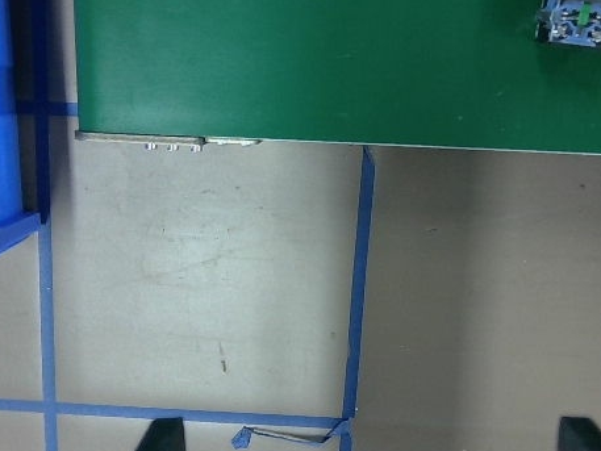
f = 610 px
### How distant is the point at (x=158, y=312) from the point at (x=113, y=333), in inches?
Around 1.6 inches.

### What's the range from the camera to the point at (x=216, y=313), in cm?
Around 48.0 centimetres.

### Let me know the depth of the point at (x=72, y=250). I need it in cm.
Around 47.2 centimetres.

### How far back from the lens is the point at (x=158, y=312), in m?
Around 0.482 metres.

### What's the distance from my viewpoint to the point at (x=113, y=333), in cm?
Around 48.7 centimetres.

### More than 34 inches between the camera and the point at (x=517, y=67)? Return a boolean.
False

